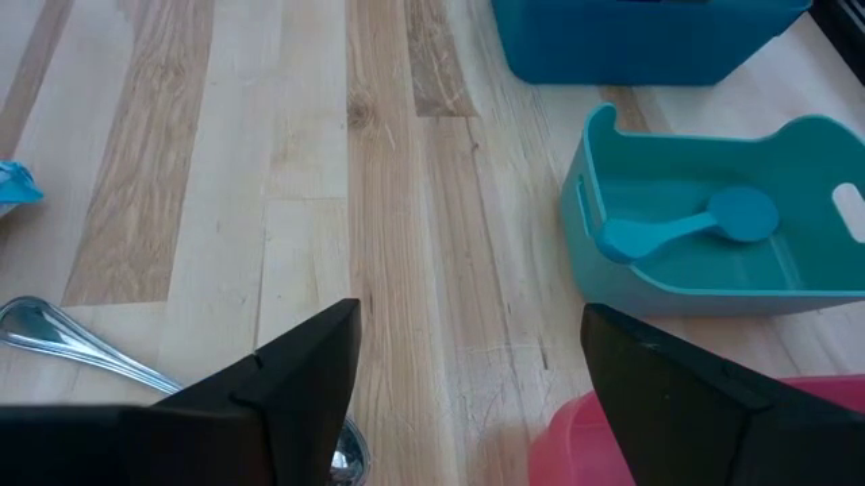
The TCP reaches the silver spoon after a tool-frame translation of 186 millimetres to the left, 49 millimetres down and 73 millimetres forward.
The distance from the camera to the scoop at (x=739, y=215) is 256 millimetres.
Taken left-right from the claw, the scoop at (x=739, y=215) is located 169 millimetres to the right.
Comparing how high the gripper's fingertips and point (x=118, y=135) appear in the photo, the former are lower.
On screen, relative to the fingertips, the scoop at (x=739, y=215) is higher.
